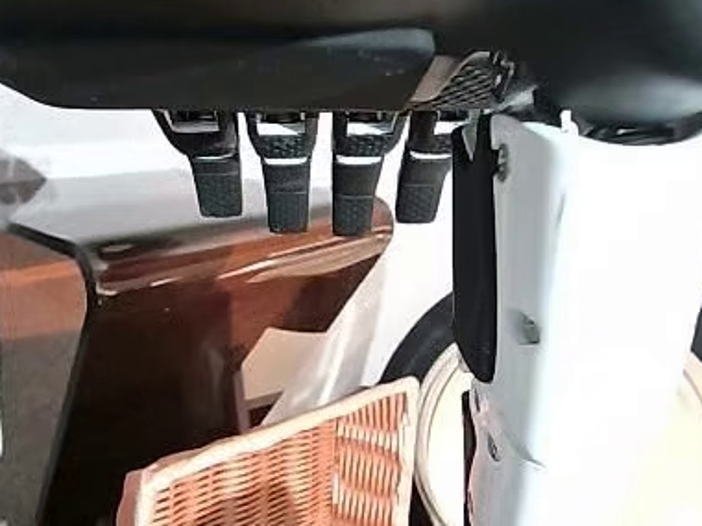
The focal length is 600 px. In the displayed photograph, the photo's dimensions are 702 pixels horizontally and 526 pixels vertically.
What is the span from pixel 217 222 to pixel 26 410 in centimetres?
40.1

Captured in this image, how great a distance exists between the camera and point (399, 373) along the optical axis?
2.365 feet

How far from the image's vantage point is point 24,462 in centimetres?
63.4

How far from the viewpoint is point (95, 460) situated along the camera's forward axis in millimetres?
466

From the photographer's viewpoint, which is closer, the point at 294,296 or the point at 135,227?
the point at 135,227

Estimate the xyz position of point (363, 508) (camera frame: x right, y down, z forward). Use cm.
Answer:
(1.0, 21.3, 50.4)

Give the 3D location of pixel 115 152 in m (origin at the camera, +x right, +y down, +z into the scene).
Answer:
(-0.279, -0.129, 0.694)

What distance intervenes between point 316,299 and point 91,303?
250 mm

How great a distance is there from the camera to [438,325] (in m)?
0.718

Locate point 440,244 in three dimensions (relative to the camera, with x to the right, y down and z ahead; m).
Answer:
(0.182, -0.033, 1.216)

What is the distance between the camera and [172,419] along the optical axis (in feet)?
1.672

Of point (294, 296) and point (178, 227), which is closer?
point (178, 227)

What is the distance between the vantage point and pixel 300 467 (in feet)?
1.559

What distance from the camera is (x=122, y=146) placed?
0.699 meters

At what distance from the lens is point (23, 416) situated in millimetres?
632

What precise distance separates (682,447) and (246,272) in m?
0.381

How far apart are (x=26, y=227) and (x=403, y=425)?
0.316m

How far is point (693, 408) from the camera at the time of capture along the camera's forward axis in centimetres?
49.6

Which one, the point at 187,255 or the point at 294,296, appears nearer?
the point at 187,255

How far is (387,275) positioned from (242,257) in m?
0.711

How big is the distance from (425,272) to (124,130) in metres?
0.665
